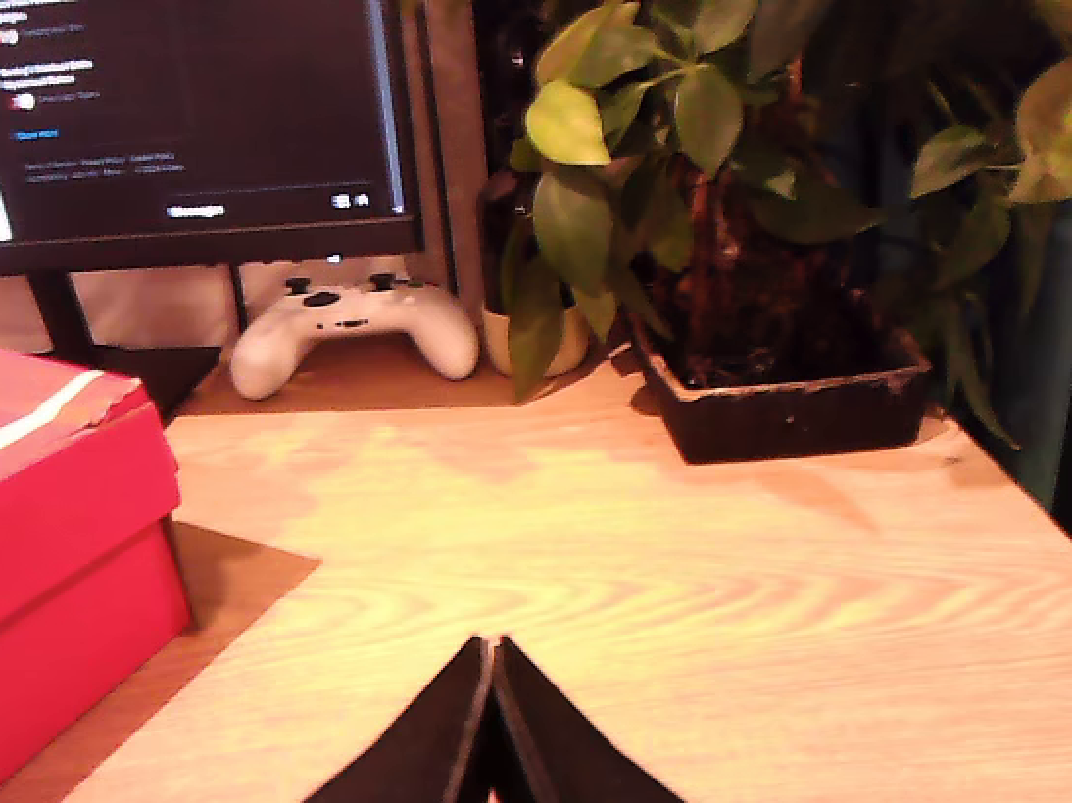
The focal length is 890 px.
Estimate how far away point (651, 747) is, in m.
0.298
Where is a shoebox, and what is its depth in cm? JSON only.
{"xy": [8, 578], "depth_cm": 28.7}
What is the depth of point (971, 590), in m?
0.351
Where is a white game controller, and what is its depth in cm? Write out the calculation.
Location: (275, 343)
Edges: (237, 342), (467, 319)
Span in the image = √((467 − 237)² + (342 − 319)²) = 231 px
True span ≈ 14.7 cm
Distance = focal length × true span / span in the image = 890 × 14.7 / 231 = 56.6 cm
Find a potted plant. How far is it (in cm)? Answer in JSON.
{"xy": [692, 126], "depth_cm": 35.9}
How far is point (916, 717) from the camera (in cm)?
29.9
